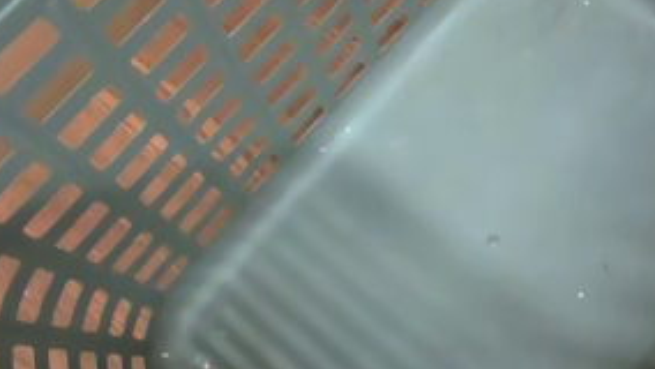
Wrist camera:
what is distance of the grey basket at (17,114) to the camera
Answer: 22.1 cm
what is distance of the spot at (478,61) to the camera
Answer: 39.4 cm
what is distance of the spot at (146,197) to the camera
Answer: 30.2 cm
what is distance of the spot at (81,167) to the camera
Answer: 25.9 cm
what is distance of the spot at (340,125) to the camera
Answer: 39.1 cm
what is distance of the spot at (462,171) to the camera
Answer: 38.0 cm
